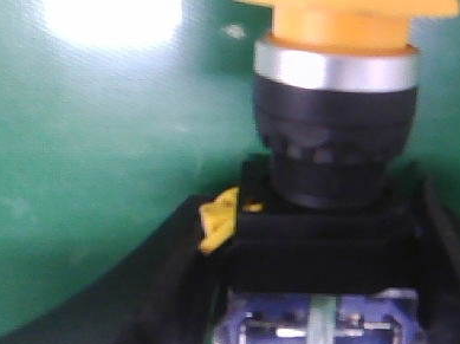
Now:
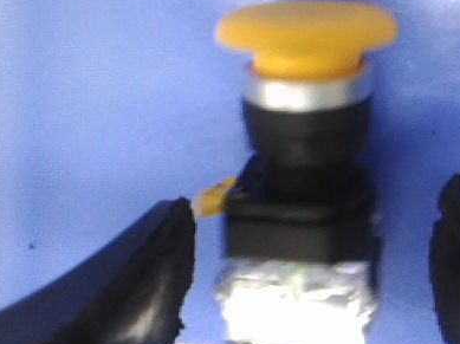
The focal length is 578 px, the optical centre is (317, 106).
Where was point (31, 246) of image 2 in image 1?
out of view
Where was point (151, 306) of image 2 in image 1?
on the gripper
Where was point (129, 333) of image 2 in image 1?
on the gripper
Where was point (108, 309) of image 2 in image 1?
on the gripper
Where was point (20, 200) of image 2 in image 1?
out of view
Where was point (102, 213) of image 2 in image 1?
out of view
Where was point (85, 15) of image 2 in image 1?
out of view
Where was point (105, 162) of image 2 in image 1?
out of view
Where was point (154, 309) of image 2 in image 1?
on the gripper
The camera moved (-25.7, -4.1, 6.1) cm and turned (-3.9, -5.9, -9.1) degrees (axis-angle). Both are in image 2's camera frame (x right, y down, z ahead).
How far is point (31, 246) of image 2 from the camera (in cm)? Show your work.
In image 1: out of view, so can't triangulate
Depth ≈ 16.7 cm
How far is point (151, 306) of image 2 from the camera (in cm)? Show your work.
In image 1: it moves with the camera, so can't triangulate
Depth ≈ 9.4 cm
